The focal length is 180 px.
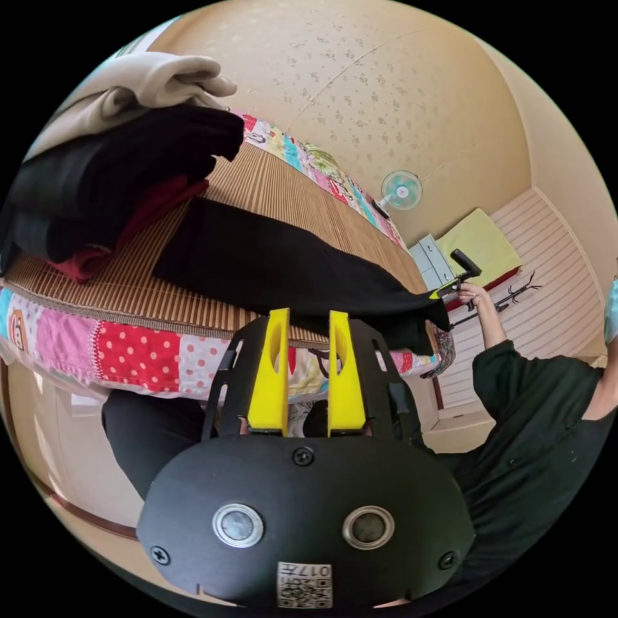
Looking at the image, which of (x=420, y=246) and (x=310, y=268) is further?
(x=420, y=246)

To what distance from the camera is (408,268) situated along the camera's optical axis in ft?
4.196

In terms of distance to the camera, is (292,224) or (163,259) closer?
(163,259)

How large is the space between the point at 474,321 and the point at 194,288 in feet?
10.962

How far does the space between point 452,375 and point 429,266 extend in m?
1.848

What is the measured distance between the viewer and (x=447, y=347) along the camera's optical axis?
100.0 centimetres

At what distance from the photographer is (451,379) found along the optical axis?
2.409m

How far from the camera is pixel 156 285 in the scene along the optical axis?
0.220 meters

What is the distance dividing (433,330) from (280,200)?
115.7 cm

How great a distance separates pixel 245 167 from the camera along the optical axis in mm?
521

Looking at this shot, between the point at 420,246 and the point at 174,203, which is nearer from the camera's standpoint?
the point at 174,203

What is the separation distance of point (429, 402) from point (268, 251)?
10.500 feet

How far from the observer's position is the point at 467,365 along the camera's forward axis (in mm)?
2222

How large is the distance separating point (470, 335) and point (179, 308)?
3.447 metres

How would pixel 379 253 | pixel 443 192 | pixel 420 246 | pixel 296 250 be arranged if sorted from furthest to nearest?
pixel 420 246 > pixel 443 192 > pixel 379 253 > pixel 296 250

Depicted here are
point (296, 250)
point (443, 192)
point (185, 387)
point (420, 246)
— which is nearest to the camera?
point (185, 387)

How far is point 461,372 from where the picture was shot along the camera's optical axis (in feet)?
7.496

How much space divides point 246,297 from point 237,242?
0.437ft

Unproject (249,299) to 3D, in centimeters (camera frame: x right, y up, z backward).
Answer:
(-11.0, 2.8, -31.3)

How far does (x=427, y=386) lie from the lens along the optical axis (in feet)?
8.192

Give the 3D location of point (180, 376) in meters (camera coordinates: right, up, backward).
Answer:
(-0.189, -0.090, -0.213)

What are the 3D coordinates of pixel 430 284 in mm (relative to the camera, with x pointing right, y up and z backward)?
(1736, 445, -2297)

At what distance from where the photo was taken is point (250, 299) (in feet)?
1.026
